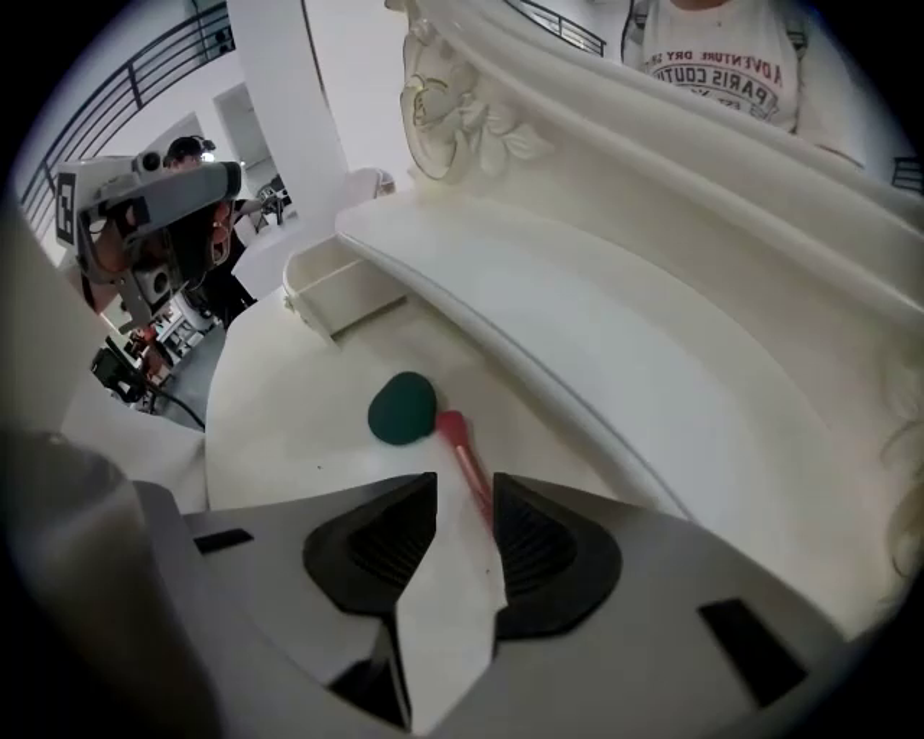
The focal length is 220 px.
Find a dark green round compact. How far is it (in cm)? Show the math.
Position in the image: (402, 412)
Edge pixels: (402, 373), (402, 445)
Span in the image = 445 − 373 = 72 px
Physical span ≈ 5.5 cm
Depth = focal length × physical span / span in the image = 220 × 5.5 / 72 = 16.8 cm
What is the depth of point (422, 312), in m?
0.233
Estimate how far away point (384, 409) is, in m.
0.159
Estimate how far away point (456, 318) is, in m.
0.097
